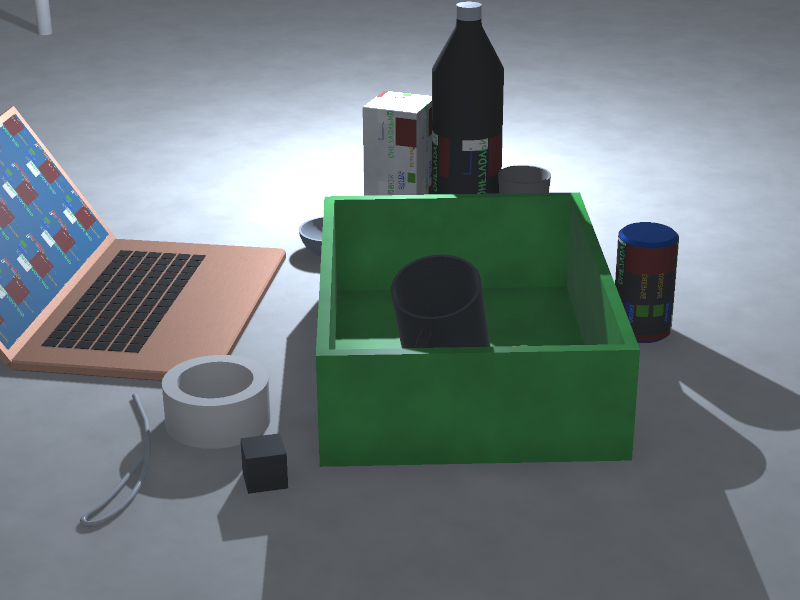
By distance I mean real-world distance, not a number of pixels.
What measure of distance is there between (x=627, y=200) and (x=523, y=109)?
1.376 feet

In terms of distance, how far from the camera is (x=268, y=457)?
1327 mm

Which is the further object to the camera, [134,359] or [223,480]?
[134,359]

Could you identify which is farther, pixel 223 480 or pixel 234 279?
pixel 234 279

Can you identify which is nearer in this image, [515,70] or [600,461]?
[600,461]

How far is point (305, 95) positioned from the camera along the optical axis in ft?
7.985

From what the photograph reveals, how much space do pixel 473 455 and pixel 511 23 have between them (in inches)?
64.20

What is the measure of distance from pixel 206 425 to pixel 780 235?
860mm

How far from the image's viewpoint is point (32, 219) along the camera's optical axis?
5.624 feet

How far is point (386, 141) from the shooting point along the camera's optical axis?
1784 millimetres

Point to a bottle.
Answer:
(467, 109)

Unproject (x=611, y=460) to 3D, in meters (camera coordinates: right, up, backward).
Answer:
(0.203, -0.154, -1.386)

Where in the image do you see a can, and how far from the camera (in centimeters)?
[647, 278], 156.8 centimeters

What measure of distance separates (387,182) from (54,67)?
1028mm

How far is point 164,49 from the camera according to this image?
269.5 cm

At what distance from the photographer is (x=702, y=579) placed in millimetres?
1216

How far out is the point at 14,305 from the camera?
5.265 feet

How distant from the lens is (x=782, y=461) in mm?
1383

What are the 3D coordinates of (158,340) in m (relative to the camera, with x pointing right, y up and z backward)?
(-0.267, -0.045, -1.594)
